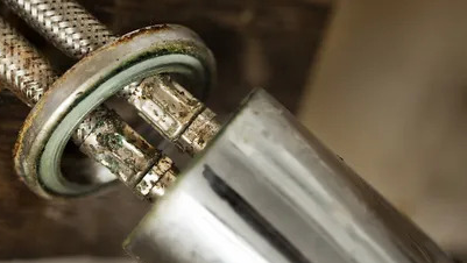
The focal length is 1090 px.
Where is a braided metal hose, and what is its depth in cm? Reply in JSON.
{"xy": [87, 40], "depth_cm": 23.7}
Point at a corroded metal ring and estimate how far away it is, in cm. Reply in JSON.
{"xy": [96, 92], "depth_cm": 22.4}
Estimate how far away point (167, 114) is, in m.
0.233
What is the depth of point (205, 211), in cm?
21.3
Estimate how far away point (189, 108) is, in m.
0.232
